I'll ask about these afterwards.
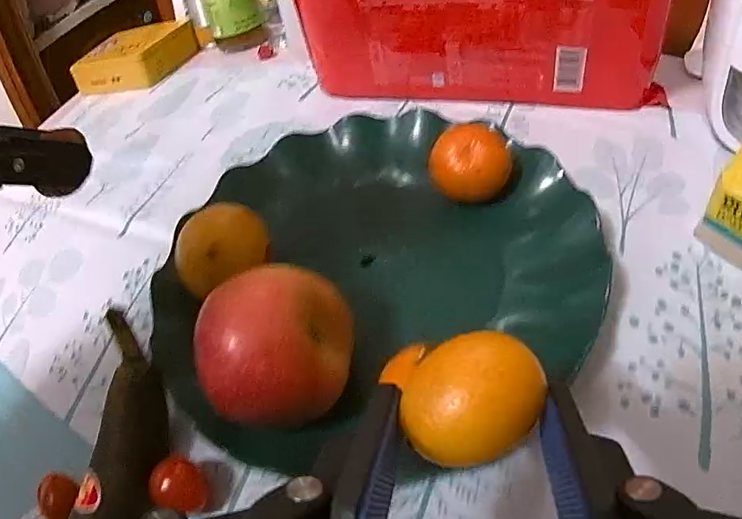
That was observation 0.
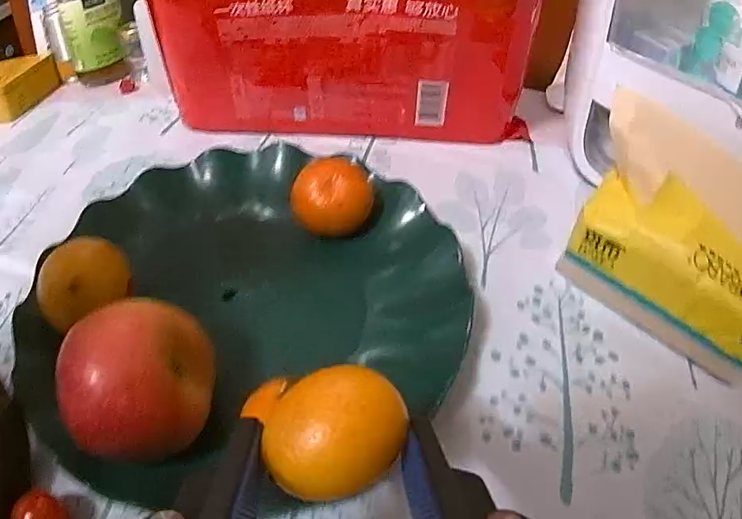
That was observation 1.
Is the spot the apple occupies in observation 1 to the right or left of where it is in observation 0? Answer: left
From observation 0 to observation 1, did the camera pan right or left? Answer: right
